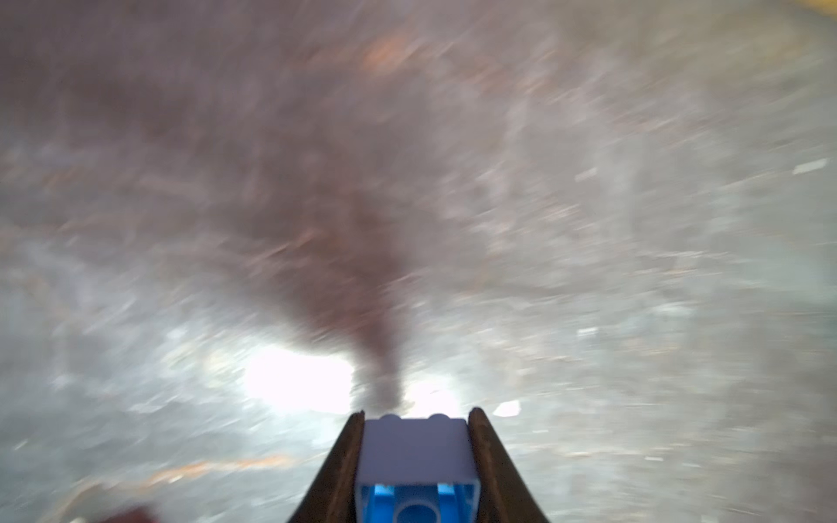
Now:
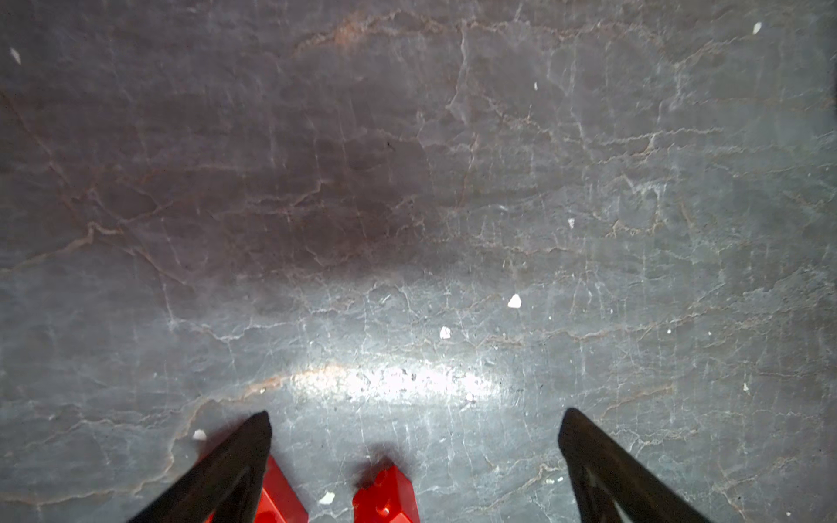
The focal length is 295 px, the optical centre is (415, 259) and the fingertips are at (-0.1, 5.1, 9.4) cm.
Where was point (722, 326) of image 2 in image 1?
[705, 459]
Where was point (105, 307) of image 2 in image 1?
out of view
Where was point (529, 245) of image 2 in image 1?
[537, 350]
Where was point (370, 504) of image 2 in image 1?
out of view
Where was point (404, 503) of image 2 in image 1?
out of view
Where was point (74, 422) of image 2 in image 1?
out of view
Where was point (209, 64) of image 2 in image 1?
[185, 49]
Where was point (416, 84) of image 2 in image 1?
[450, 142]
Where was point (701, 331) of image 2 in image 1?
[685, 462]
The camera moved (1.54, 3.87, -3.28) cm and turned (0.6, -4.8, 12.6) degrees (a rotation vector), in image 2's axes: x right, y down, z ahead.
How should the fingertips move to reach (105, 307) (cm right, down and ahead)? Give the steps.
Match in image 1: out of view, so can't triangulate
Depth by eye ≈ 14.3 cm
Right of the camera = (x - centre x) · depth / focal length = (105 - 415) · 14.3 / 295 = -15.0 cm
Down from the camera = (y - centre y) · depth / focal length = (307 - 259) · 14.3 / 295 = 2.3 cm
From the fingertips = (right, down, depth) - fingertips = (-15.0, 2.3, 14.3) - (-0.1, 5.1, 9.4) = (-14.9, -2.8, 4.9) cm
Between the fingers? no
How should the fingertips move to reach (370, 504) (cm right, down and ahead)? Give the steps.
Match in image 1: out of view, so can't triangulate
Depth by eye ≈ 16.3 cm
Right of the camera ≈ -2.5 cm
Down from the camera ≈ 12.7 cm
From the fingertips = (right, down, depth) - fingertips = (-2.5, 12.7, 16.3) - (-0.1, 5.1, 9.4) = (-2.4, 7.6, 6.9) cm
Between the fingers? no
